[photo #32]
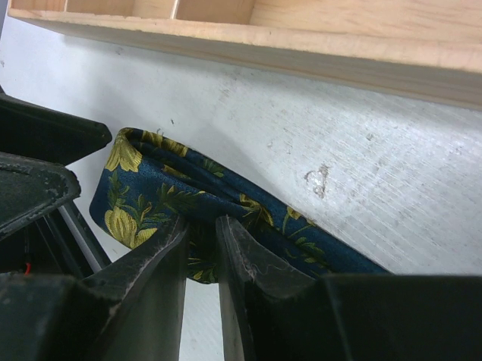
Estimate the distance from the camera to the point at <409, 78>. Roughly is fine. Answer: About 10 centimetres
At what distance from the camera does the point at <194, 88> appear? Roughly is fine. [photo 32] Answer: About 20 centimetres
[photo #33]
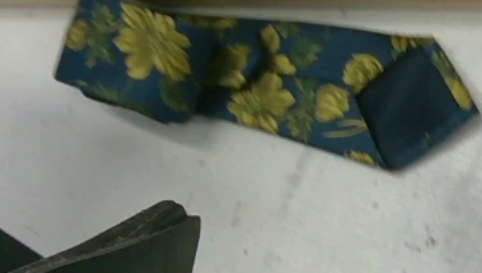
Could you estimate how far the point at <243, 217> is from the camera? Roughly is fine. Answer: About 32 centimetres
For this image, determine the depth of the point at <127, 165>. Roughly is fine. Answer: About 37 centimetres
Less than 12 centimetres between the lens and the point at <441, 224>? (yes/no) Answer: No
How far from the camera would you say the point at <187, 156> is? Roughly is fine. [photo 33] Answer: About 35 centimetres
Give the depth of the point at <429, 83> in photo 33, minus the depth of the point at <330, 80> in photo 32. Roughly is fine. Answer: 13 centimetres
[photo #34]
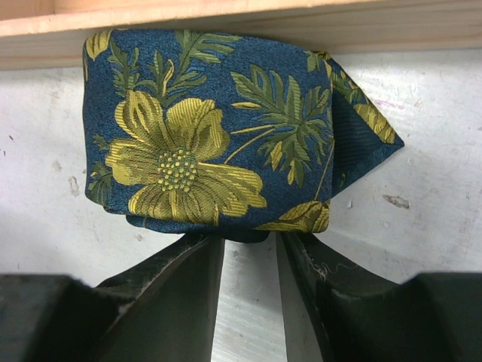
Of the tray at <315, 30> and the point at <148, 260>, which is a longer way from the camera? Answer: The tray at <315, 30>
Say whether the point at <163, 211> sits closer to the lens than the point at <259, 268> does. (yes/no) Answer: Yes
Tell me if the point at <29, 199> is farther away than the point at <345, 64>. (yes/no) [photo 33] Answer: Yes
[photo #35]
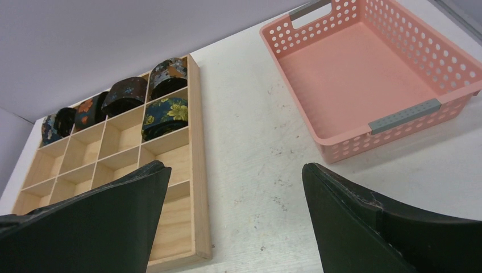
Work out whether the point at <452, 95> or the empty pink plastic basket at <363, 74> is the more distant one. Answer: The empty pink plastic basket at <363, 74>
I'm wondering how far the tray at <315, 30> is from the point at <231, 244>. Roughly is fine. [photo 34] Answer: About 10 centimetres
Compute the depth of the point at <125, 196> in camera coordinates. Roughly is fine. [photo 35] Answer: About 9 centimetres
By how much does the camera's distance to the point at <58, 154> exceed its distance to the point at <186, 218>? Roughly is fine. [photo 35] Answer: About 22 centimetres
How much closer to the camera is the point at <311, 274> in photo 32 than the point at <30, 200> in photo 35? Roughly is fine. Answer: 42 centimetres
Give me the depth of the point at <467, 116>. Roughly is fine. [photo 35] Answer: About 34 centimetres
